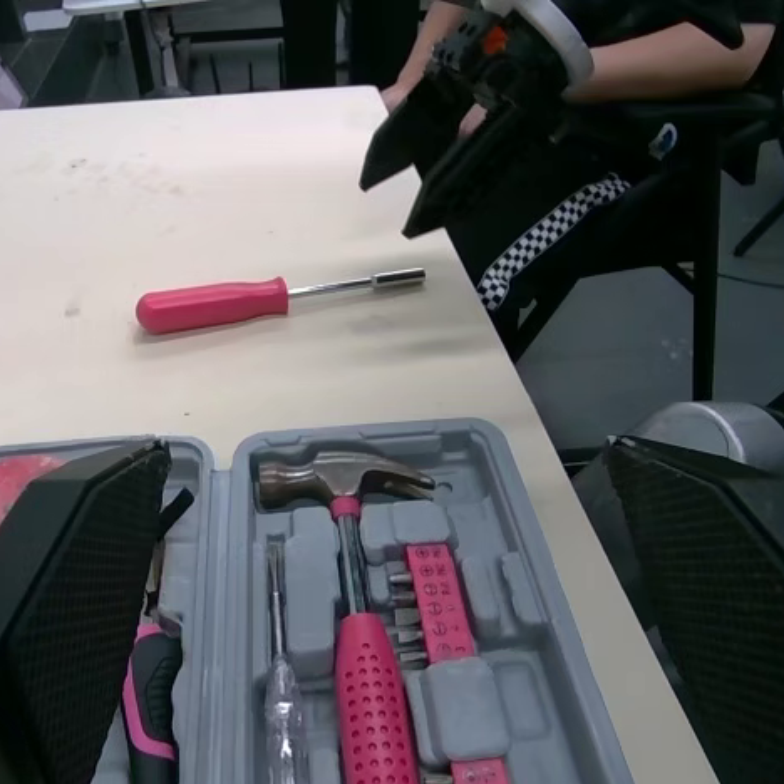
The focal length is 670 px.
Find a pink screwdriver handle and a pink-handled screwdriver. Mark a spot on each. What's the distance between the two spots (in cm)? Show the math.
Pink screwdriver handle: at (371, 702), depth ≈ 20.6 cm
Pink-handled screwdriver: at (230, 302), depth ≈ 38.0 cm
Offset in the image plane ≈ 16.7 cm
Depth offset = 38.0 - 20.6 = 17.4 cm
Distance = sqrt(offset in the image plane^2 + depth offset^2) = sqrt(16.7^2 + 17.4^2) = 24.1 cm
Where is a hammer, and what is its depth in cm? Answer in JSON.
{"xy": [334, 478], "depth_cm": 27.6}
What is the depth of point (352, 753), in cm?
19.8
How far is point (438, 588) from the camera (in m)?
0.238
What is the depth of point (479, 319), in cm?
38.3
